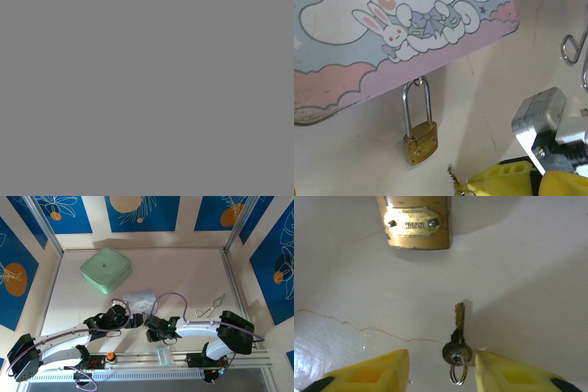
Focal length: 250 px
how much the gripper must go left-right, up-down and front-back for touching the blue cartoon tin at (x=368, y=19)? A rough figure will do. Reply in plain English.
To get to the blue cartoon tin at (x=368, y=19): 22 mm to the left, 54 mm up and 49 mm forward.
To get my fingers lined up with the small brass padlock at (x=420, y=144), which way and how far do I move sideways? A rough figure will do. Answer in a sentence.
I'd say 4 mm to the right.
From this vantage point, how far off is the small brass padlock at (x=420, y=144)? A rough figure will do. Tell me briefly.
Depth: 185 mm.
